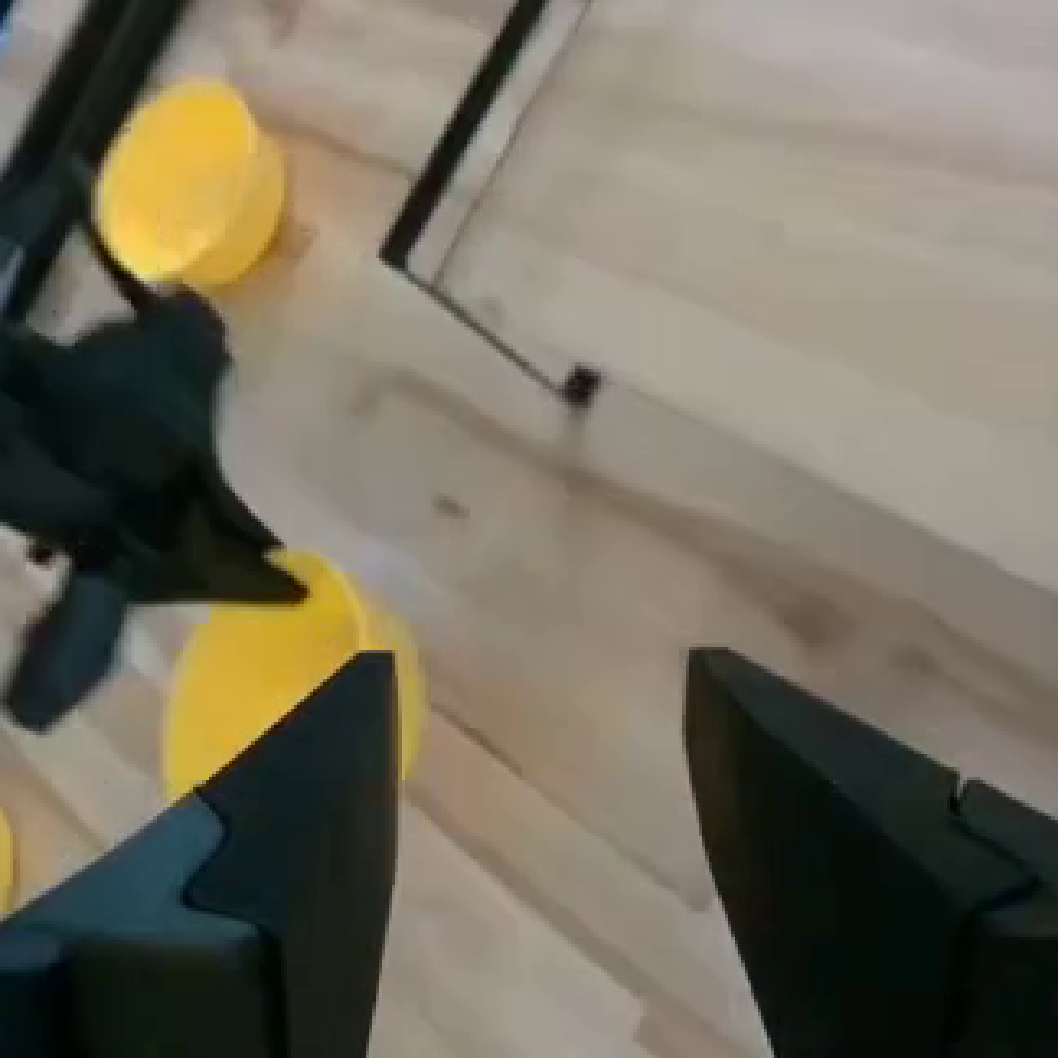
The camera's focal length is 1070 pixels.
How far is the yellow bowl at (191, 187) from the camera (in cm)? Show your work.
True size ≈ 10.6 cm
Edge pixels: (123, 262), (257, 128)
Size in the image = √((257 - 123)² + (262 - 128)²) = 190 px
Depth = focal length · true size / size in the image = 1070 · 10.6 / 190 = 59.7 cm
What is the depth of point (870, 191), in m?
0.29
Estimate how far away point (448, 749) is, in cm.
49.2
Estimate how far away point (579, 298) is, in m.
0.33
